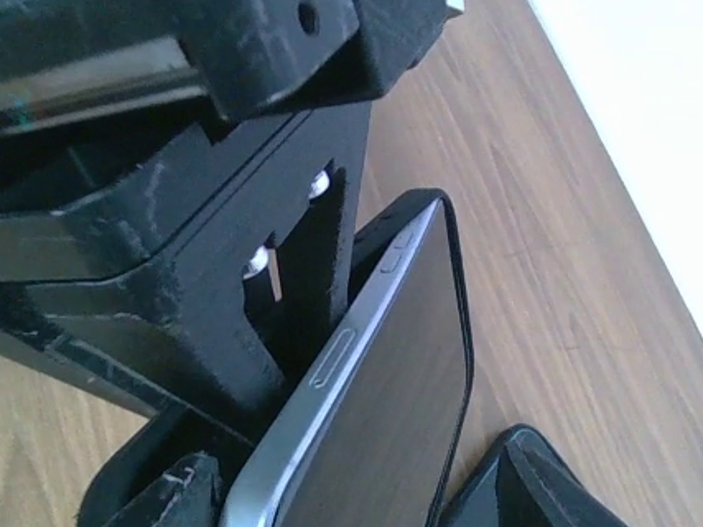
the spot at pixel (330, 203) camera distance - 117 mm
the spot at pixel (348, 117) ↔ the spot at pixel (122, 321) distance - 54 mm
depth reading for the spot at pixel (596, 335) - 401 mm
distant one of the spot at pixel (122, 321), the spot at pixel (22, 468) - The spot at pixel (22, 468)
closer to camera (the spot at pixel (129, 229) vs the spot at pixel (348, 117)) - The spot at pixel (129, 229)
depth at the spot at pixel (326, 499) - 104 mm
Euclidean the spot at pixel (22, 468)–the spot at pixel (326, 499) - 163 mm
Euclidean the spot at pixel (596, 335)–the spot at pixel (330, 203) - 329 mm
